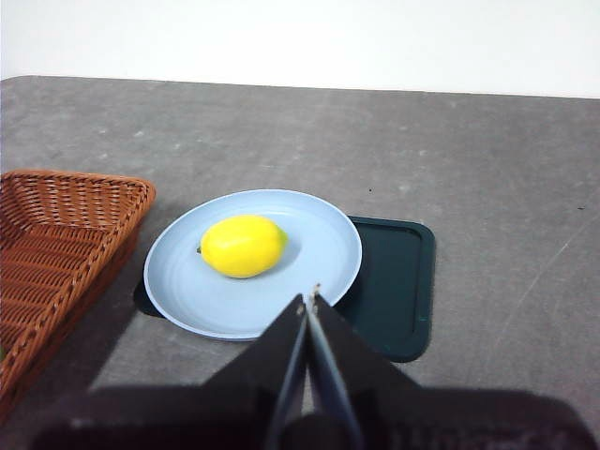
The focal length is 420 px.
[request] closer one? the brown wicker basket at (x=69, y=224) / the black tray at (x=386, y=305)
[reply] the black tray
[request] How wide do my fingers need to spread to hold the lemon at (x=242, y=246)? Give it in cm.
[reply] 6.4 cm
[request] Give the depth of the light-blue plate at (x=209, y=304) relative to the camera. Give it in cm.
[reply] 37.4 cm
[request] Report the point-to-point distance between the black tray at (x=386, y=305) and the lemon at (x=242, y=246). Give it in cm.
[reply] 13.6 cm
